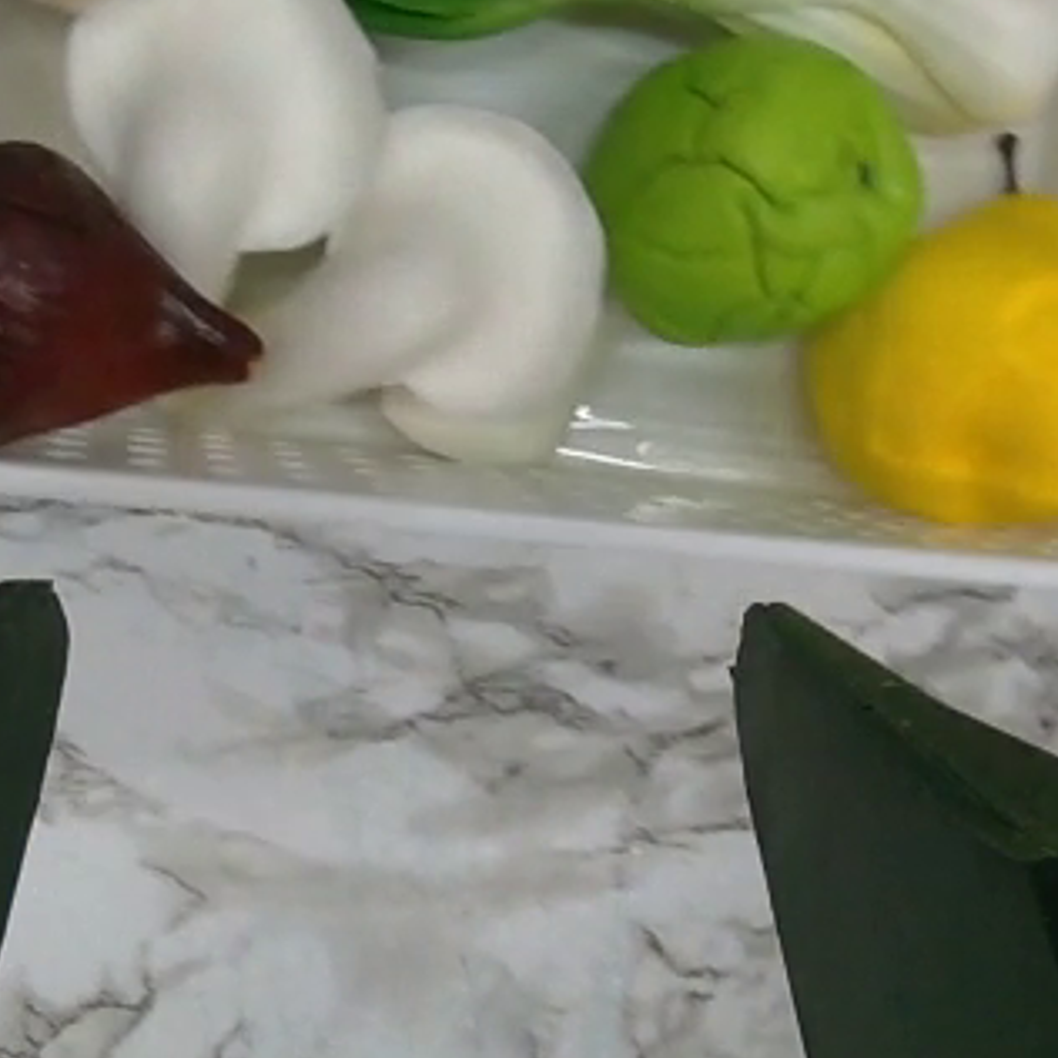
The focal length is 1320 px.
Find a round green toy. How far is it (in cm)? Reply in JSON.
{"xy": [758, 189], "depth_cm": 26.1}
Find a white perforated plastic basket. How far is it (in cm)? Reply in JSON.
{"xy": [684, 457], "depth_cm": 33.6}
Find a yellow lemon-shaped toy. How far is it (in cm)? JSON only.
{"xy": [989, 386], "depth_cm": 28.1}
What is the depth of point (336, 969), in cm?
33.0
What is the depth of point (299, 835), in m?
0.324
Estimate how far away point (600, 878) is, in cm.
34.3
